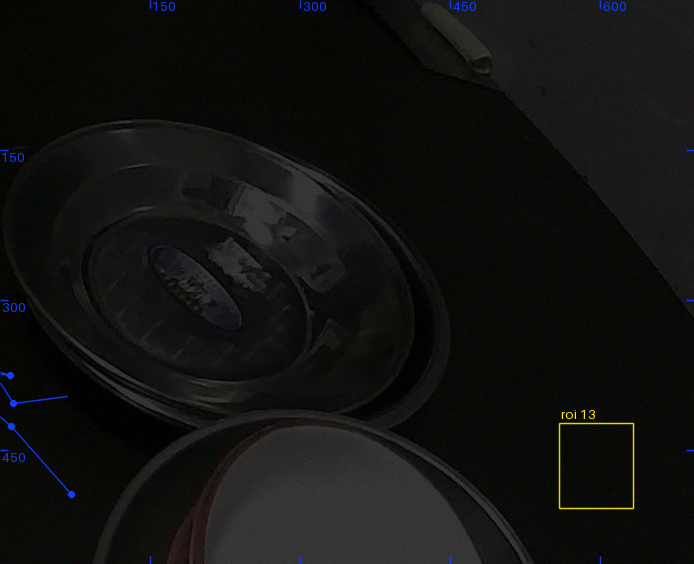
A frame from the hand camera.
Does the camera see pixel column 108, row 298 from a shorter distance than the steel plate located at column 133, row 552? no
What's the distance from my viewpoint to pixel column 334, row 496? approximately 179mm
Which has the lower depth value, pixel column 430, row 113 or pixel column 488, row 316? pixel column 488, row 316
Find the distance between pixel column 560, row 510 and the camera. approximately 307mm
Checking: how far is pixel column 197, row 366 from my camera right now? approximately 270mm
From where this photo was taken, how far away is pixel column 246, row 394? approximately 258mm
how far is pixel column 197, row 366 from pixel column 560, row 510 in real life approximately 161mm
